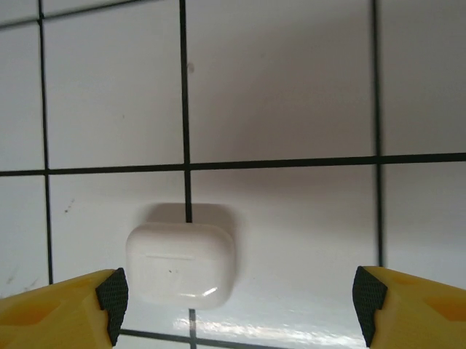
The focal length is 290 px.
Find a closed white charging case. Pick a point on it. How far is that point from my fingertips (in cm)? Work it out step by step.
Where the fingertips would meet: at (239, 283), depth ≈ 9.3 cm
Closed white charging case: at (180, 264), depth ≈ 14.6 cm
Ahead = object depth - fingertip depth = 14.6 - 9.3 = 5.3 cm
Right of the fingertips ≈ -2.8 cm
Down from the fingertips ≈ 1.0 cm
Straight-line distance = √(ahead² + right² + down²) = √(5.3² + (-2.8)² + 1.0²) = 6.1 cm
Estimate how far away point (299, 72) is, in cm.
14.7
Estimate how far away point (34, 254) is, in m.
0.191
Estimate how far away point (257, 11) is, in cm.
15.2
